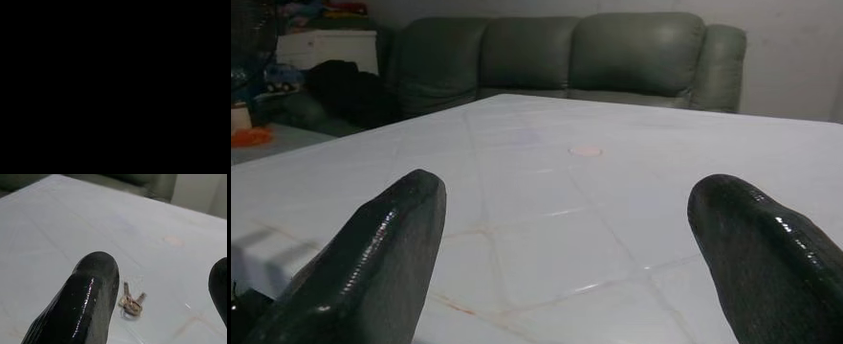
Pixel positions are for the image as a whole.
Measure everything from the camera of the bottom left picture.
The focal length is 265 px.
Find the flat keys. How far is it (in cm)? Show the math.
Pixel: (131, 303)
Edge pixels: (121, 297), (141, 303)
Span in pixels = sqrt((141 - 121)^2 + (303 - 297)^2) = 21 px
Actual span ≈ 2.7 cm
Depth = focal length * actual span / span in pixels = 265 * 2.7 / 21 = 34.1 cm
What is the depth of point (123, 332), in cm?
29.0
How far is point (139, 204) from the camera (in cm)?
85.7
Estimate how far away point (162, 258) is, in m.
0.51
